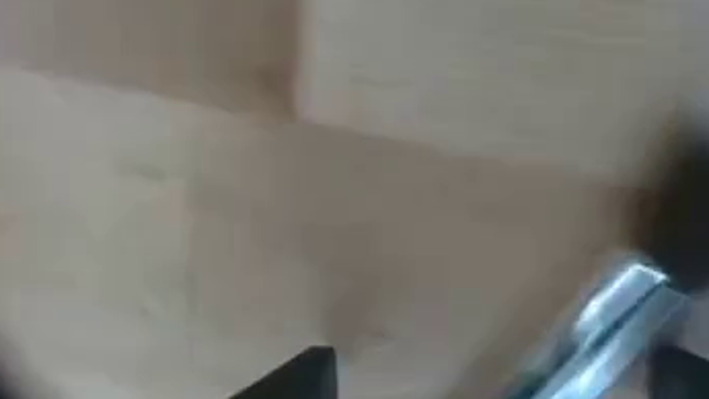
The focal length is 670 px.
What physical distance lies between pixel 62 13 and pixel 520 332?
81 mm

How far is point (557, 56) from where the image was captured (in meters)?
0.09

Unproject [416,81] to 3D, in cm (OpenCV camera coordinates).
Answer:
(0.9, -1.6, 9.3)

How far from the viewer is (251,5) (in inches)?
3.70

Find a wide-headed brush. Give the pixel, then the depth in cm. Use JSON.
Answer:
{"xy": [582, 377], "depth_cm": 10.2}

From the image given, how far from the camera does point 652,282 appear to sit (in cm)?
9.5

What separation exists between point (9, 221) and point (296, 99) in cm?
5.4

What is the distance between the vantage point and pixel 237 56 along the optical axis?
0.10 m

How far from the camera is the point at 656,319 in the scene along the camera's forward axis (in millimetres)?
96

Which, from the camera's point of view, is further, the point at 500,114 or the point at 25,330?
the point at 25,330

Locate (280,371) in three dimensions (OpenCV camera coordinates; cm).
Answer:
(-1.0, 2.3, 9.0)

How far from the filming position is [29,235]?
0.381 ft

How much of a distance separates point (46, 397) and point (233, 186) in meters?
0.06

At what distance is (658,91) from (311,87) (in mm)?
48

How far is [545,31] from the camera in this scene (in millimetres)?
87

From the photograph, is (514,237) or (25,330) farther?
(25,330)

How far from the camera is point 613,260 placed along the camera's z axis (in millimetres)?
96
